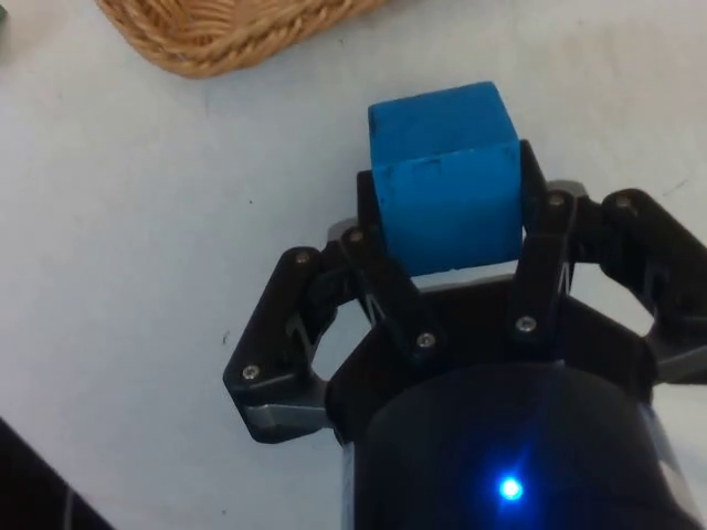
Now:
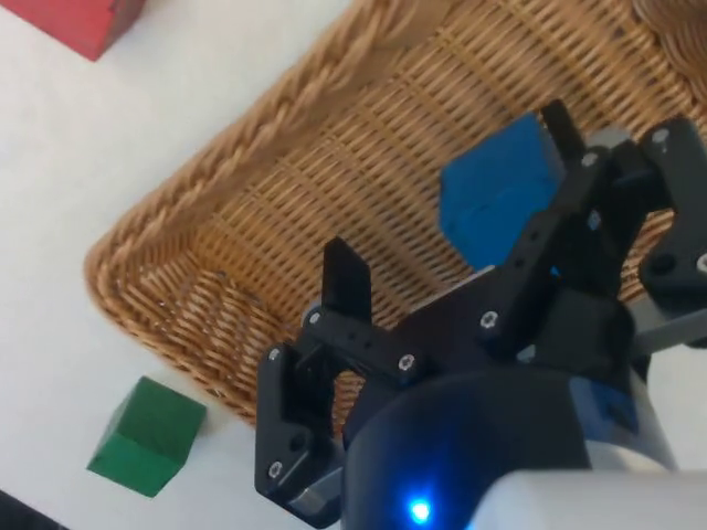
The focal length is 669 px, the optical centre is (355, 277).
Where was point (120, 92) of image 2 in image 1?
out of view
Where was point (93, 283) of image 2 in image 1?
out of view
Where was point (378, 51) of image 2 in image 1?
out of view
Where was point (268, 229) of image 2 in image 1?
out of view
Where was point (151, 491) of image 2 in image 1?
out of view
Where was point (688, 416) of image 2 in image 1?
[585, 173]
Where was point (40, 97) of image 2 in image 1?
out of view
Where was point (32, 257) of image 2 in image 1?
out of view
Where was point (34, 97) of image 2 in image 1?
out of view
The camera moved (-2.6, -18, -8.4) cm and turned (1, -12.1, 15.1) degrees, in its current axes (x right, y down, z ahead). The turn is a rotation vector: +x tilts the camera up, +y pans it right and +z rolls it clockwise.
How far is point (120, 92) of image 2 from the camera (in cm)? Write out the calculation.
Same point in image 1: out of view, so can't triangulate
Depth by eye ≈ 32.6 cm
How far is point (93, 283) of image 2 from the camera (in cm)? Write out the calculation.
Same point in image 1: out of view, so can't triangulate
Depth by eye ≈ 31.8 cm
